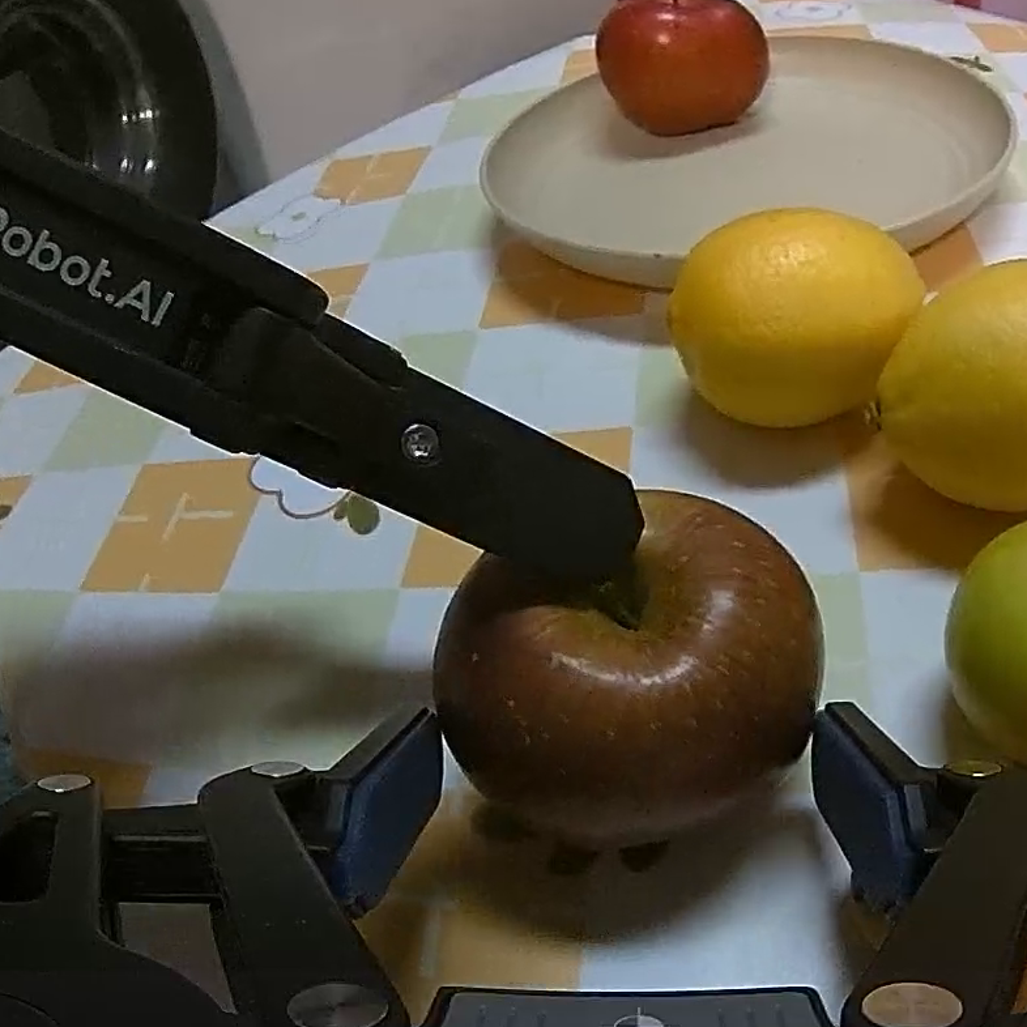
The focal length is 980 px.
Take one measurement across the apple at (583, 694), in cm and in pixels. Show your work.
Physical size ≈ 5.5 cm
Endpoints: (451, 749), (814, 600)
Size in pixels = √((814 − 451)² + (749 − 600)²) = 392 px
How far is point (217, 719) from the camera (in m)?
0.22
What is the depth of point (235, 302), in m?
0.09
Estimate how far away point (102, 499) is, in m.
0.29
